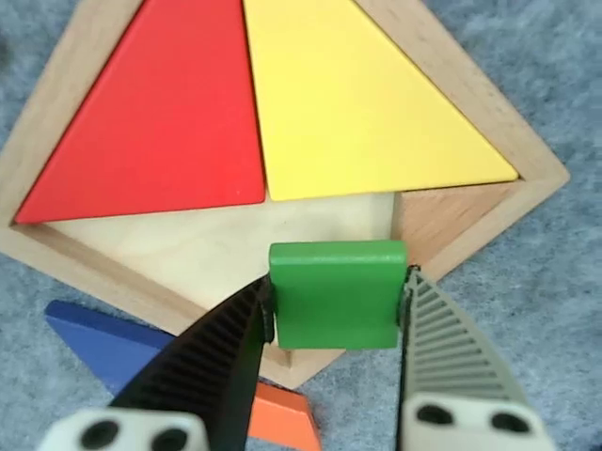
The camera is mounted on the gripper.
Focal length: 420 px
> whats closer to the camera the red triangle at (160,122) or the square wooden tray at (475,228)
It looks like the red triangle is nearer.
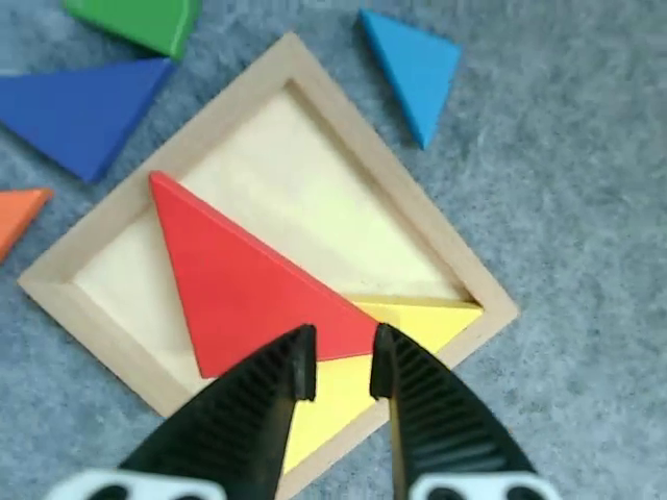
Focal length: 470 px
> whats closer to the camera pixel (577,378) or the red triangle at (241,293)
It looks like the red triangle at (241,293) is nearer.
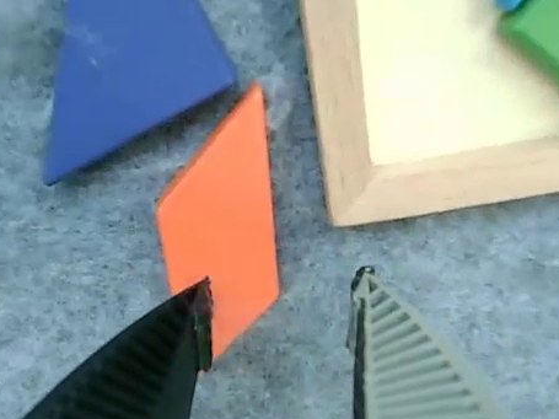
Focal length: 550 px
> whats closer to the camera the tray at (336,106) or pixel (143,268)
It looks like the tray at (336,106) is nearer.
